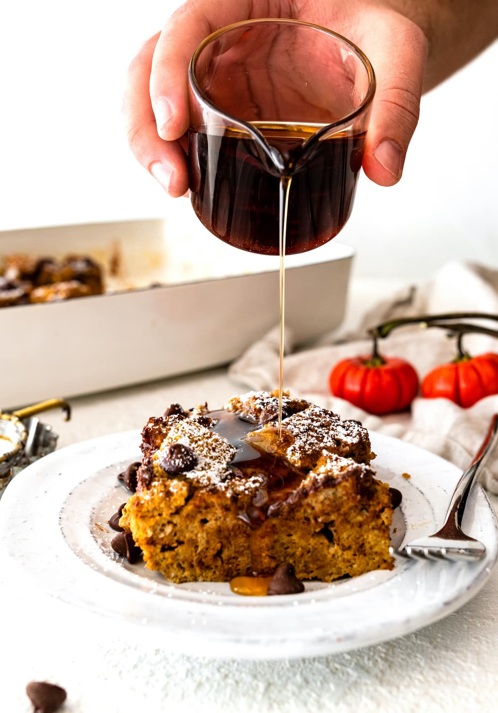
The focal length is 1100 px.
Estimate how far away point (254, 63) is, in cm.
39.3
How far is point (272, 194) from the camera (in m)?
0.360
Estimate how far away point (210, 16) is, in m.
0.433
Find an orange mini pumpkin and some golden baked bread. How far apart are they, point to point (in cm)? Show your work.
Orange mini pumpkin: pixel (374, 383), depth ≈ 53.8 cm
Golden baked bread: pixel (259, 493), depth ≈ 35.5 cm
Difference in the image plane ≈ 6.6 cm
Depth difference = 53.8 - 35.5 = 18.3 cm
Distance = sqrt(difference in the image plane^2 + depth difference^2) = sqrt(6.6^2 + 18.3^2) = 19.5 cm
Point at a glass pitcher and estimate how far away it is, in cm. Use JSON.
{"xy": [276, 133], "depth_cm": 37.0}
